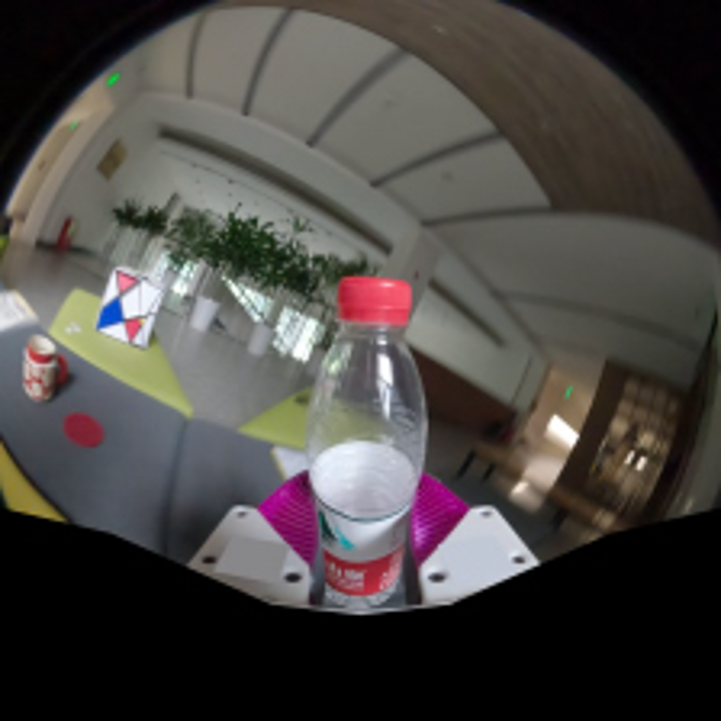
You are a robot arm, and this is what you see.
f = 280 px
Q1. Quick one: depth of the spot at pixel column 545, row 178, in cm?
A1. 181.5 centimeters

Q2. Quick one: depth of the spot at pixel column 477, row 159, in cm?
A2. 226.8 centimeters

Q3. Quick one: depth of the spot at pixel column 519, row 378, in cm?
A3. 811.4 centimeters

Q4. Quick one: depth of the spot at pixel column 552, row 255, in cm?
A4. 309.0 centimeters

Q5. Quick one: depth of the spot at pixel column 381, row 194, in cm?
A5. 400.3 centimeters

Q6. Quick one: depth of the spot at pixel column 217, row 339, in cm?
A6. 332.1 centimeters

